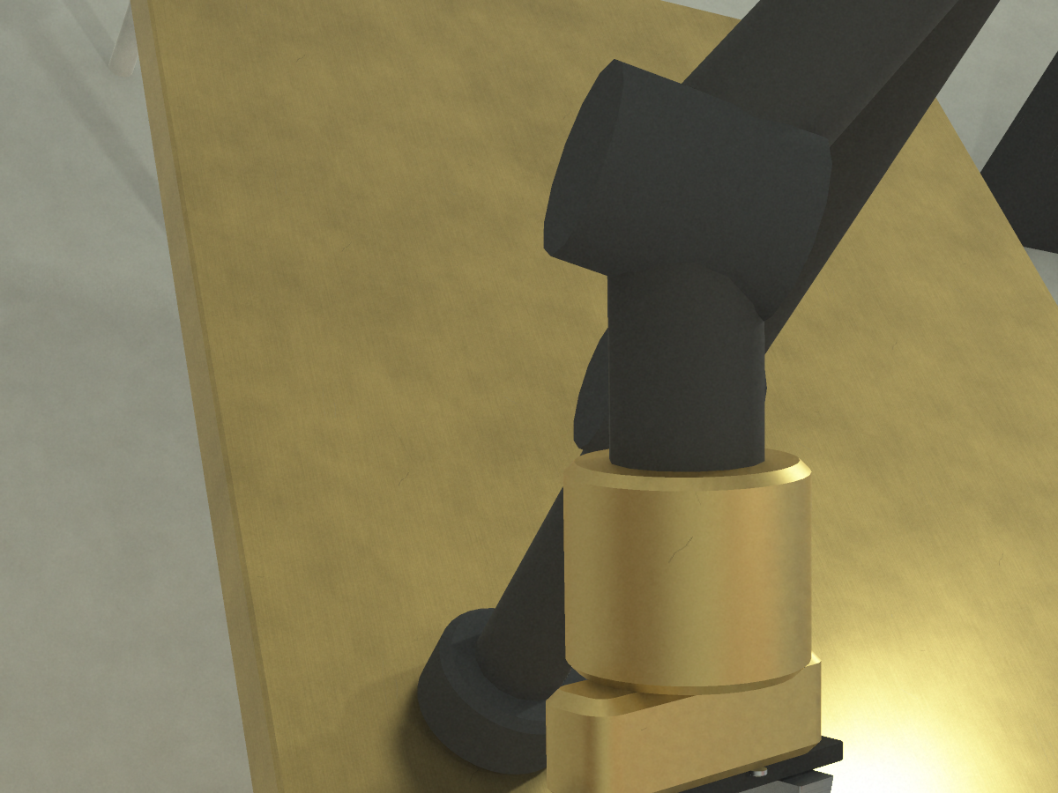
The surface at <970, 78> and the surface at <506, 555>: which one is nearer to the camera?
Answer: The surface at <506, 555> is closest.
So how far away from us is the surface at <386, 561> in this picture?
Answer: Around 101.2 cm.
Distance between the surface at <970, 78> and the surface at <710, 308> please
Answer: I get 291.1 cm.
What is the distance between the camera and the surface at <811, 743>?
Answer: 60.7 cm from the camera.
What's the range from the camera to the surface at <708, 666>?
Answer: Looks like 55.7 cm.
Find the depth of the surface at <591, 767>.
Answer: It's roughly 55.7 cm from the lens.
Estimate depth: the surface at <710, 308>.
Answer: 55.9 cm from the camera.
